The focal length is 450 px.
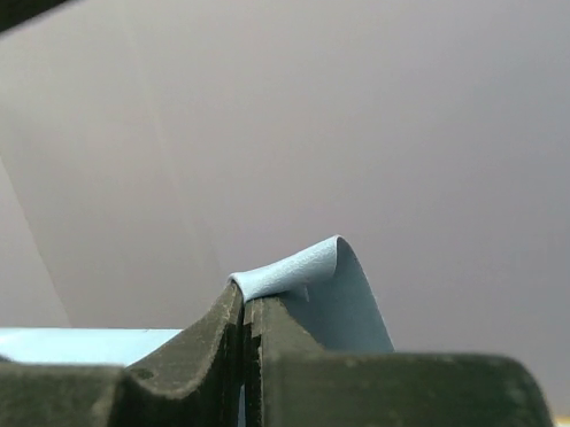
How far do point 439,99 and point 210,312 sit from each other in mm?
602

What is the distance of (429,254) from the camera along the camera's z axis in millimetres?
689

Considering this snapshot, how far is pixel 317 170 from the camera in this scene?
0.72m

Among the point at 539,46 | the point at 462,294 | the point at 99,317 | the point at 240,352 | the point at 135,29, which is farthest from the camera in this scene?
the point at 99,317

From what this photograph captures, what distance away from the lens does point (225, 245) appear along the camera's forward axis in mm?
822

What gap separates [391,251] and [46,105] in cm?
70.4

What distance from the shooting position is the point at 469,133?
24.77 inches

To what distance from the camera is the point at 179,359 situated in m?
0.08

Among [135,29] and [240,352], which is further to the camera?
[135,29]

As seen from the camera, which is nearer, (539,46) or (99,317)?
(539,46)

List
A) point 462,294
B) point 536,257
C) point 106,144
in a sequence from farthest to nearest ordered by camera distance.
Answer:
point 106,144
point 462,294
point 536,257

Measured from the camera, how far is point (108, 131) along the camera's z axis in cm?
84.3

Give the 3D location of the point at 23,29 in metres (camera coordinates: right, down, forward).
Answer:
(-0.489, -0.344, 0.842)

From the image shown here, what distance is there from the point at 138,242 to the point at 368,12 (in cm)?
58.6

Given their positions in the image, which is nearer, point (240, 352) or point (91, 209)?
point (240, 352)

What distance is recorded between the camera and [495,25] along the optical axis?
0.59 metres

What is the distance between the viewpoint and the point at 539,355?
2.176 feet

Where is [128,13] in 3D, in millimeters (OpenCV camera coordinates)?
(-264, -336, 764)

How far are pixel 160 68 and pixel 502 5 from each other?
520 mm

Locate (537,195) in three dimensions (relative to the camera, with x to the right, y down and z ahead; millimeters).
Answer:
(339, -23, 616)

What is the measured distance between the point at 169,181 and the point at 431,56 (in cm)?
48.3

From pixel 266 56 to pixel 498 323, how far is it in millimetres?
534

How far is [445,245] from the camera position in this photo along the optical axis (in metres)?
0.68
